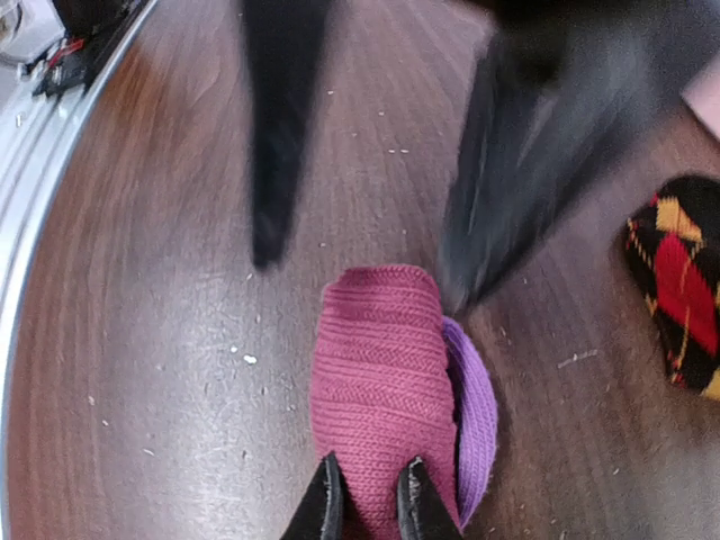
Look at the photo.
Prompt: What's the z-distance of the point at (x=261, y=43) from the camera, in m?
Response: It's about 0.039 m away.

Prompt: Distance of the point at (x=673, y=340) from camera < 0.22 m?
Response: yes

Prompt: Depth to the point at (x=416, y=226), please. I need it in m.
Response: I'd say 0.149 m.

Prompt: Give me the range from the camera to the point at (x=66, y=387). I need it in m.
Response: 0.117 m from the camera.

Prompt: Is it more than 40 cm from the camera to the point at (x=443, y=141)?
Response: no

